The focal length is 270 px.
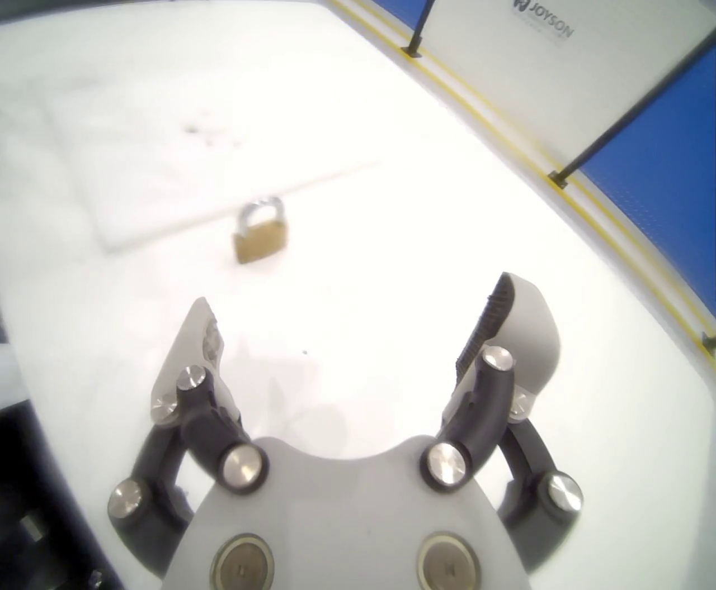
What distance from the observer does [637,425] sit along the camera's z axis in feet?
0.883

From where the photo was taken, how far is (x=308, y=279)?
0.236 m

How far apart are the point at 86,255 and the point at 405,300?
0.853 feet

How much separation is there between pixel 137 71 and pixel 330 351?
1.252 feet

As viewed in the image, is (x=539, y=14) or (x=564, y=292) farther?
(x=539, y=14)

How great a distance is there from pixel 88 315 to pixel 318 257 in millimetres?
172

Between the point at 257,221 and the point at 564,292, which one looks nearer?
the point at 257,221

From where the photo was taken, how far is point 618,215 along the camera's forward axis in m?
1.615

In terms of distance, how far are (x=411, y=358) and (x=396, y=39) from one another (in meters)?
2.731

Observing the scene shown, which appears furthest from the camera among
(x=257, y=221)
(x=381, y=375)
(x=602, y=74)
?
(x=602, y=74)

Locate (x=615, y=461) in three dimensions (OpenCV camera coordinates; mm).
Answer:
(259, 176, 242)

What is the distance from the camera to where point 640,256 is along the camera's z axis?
1589 millimetres

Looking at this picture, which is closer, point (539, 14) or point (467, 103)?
point (539, 14)

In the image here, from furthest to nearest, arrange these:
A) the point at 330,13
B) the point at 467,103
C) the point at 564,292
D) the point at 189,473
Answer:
the point at 467,103 → the point at 330,13 → the point at 564,292 → the point at 189,473

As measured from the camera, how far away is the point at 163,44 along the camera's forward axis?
32.1 centimetres

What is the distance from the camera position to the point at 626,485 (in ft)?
0.764

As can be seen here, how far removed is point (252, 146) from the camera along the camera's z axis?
28.4 cm

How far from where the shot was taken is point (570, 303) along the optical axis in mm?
326

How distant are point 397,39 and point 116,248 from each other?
2728mm

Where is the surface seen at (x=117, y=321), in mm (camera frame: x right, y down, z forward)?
(-163, 26, 179)

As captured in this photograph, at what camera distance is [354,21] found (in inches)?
81.09

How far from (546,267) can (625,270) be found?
179.8 cm

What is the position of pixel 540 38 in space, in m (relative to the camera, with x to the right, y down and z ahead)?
(1.101, -1.453, 1.459)
